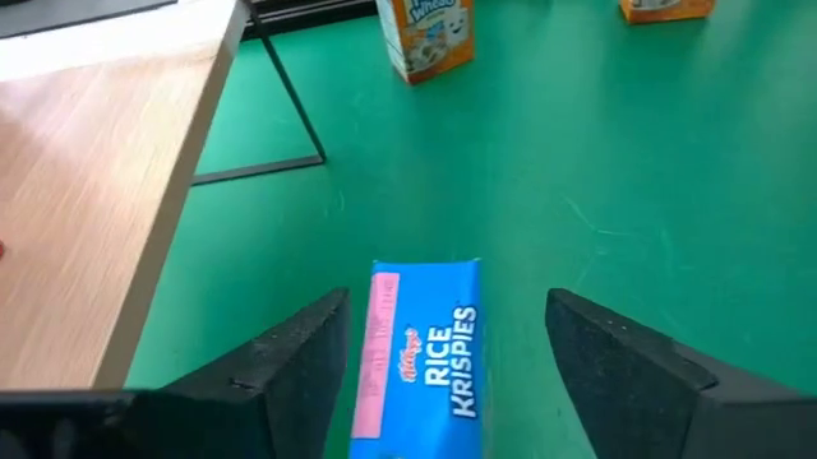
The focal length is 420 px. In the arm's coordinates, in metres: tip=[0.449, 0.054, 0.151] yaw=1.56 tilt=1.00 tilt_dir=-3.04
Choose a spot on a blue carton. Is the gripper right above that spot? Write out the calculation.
Blue carton: pixel (418, 407)
Where the gripper would land: (459, 340)
Error right in the picture ≈ -0.013 m
Error up in the picture ≈ -0.019 m
Picture right, in the arm's axes = (cos(yaw), sin(yaw)) = (cos(1.56), sin(1.56)) = (0.011, 1.000)
Picture up, in the arm's axes = (-sin(yaw), cos(yaw)) = (-1.000, 0.011)
Move = error right × picture right + error up × picture up = -0.013 × (0.011, 1.000) + (-0.019) × (-1.000, 0.011) = (0.019, -0.013) m
New position = tip + move = (0.449, 0.054) + (0.019, -0.013) = (0.468, 0.041) m
Distance to move = √(0.019² + (-0.013)²) = 0.023 m
Lined up (within 0.02 m)? 0.023 ≥ 0.02, so no
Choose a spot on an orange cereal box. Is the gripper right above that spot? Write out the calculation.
Orange cereal box: pixel (427, 24)
Where the gripper would land: (459, 340)
Error right in the picture ≈ -0.010 m
Error up in the picture ≈ 0.303 m
Picture right, in the arm's axes = (cos(yaw), sin(yaw)) = (cos(1.56), sin(1.56)) = (0.011, 1.000)
Picture up, in the arm's axes = (-sin(yaw), cos(yaw)) = (-1.000, 0.011)
Move = error right × picture right + error up × picture up = -0.010 × (0.011, 1.000) + 0.303 × (-1.000, 0.011) = (-0.303, -0.007) m
New position = tip + move = (0.449, 0.054) + (-0.303, -0.007) = (0.146, 0.047) m
Distance to move = √((-0.303)² + (-0.007)²) = 0.303 m
Lined up (within 0.02 m)? 0.303 ≥ 0.02, so no
